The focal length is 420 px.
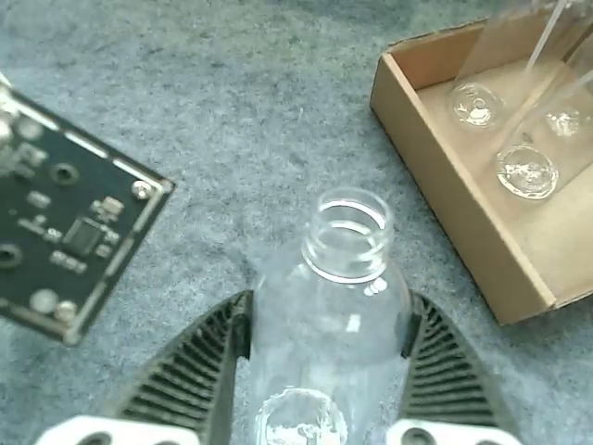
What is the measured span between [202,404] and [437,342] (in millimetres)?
56

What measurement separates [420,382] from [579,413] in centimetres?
16.0

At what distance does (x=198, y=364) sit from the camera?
0.092 meters

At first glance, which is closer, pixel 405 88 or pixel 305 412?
pixel 305 412

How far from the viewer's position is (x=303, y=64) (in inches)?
10.86

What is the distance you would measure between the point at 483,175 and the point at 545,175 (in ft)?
0.122

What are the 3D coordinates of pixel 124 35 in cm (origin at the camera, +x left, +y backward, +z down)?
(12.0, -27.5, -12.3)

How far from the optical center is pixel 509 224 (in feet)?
0.772

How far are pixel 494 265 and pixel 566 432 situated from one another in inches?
3.34

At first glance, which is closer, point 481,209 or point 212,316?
point 212,316

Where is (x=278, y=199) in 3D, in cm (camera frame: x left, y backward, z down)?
(1.6, -23.3, -1.3)

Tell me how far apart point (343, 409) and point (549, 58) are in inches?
8.20

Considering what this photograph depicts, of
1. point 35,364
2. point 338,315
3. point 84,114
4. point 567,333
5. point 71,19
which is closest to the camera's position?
point 338,315

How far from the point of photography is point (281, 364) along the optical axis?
0.113 m

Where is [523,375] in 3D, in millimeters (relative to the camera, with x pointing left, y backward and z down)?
(-105, -203, 74)

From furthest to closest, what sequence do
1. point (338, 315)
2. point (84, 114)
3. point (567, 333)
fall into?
point (84, 114) > point (567, 333) > point (338, 315)

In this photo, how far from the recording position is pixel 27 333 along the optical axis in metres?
0.194

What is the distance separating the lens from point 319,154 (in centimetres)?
24.7

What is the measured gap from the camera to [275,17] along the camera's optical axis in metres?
0.292

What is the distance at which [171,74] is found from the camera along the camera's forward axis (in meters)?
0.265

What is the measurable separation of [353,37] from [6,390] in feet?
0.925

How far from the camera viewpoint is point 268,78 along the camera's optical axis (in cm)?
26.9

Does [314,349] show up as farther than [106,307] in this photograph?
No
